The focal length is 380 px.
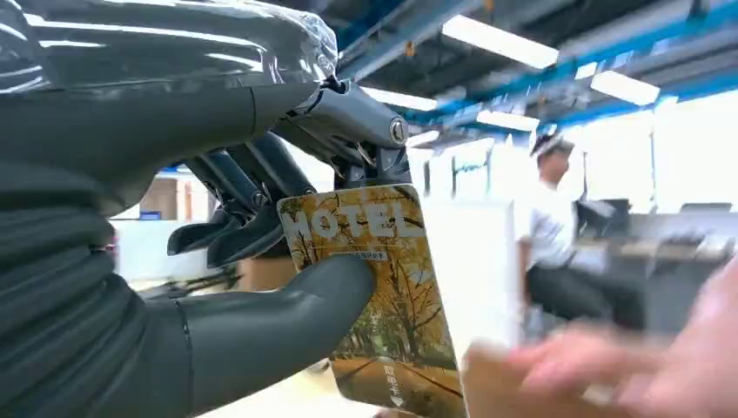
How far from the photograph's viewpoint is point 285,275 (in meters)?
1.048

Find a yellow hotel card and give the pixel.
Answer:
(379, 297)

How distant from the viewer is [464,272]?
0.519 metres

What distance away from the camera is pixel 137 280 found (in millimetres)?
1356

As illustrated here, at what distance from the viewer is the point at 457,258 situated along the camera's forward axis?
51.5 cm
